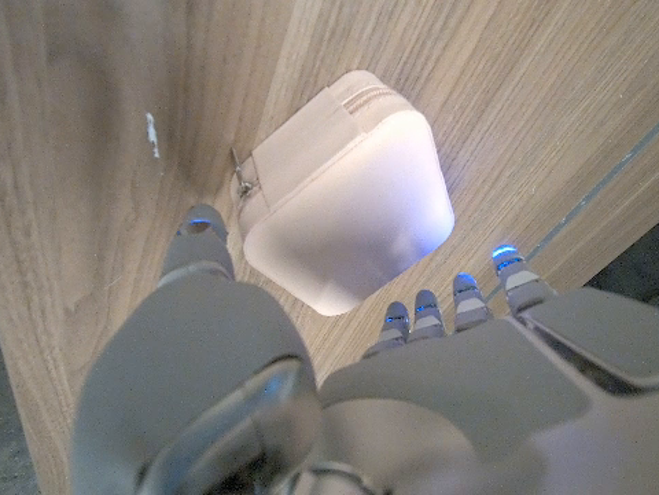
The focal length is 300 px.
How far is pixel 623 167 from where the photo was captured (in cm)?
32.3

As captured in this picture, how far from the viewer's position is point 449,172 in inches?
9.09

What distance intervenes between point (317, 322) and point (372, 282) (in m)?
0.133

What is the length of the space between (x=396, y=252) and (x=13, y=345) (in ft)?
0.775

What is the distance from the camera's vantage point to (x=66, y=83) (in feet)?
0.400

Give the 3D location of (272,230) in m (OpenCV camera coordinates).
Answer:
(-0.025, -0.007, 0.137)

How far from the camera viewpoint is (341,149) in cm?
13.1

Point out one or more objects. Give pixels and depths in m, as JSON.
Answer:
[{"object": "box", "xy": [345, 191], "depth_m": 0.137}]

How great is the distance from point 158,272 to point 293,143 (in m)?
0.116

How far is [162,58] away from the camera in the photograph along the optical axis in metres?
0.128

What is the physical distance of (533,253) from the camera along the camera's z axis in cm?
36.9

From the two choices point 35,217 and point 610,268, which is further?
point 610,268

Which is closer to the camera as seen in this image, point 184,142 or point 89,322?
point 184,142

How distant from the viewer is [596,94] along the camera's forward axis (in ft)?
0.780

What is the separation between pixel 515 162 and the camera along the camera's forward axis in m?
0.252

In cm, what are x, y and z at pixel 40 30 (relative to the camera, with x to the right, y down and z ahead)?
(-10.1, -6.9, 11.1)

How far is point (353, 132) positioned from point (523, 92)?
0.154 meters

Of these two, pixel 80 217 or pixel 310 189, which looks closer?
pixel 310 189
